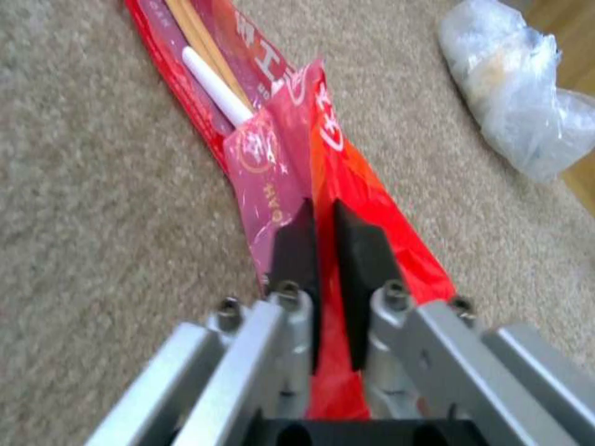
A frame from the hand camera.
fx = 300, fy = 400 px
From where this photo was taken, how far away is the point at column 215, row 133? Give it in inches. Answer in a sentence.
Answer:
In camera coordinates, the point at column 215, row 133 has a depth of 5.9in.
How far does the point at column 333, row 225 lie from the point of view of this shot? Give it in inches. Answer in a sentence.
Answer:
The estimated depth of the point at column 333, row 225 from the camera is 5.0in.
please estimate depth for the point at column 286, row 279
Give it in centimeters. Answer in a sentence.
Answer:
Measured from the camera, the point at column 286, row 279 is 9.3cm away.
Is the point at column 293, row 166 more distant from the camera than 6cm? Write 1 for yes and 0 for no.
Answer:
1
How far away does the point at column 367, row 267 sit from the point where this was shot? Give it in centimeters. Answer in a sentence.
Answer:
The point at column 367, row 267 lies at roughly 9.8cm from the camera.
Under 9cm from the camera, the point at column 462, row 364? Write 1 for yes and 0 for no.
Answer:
1
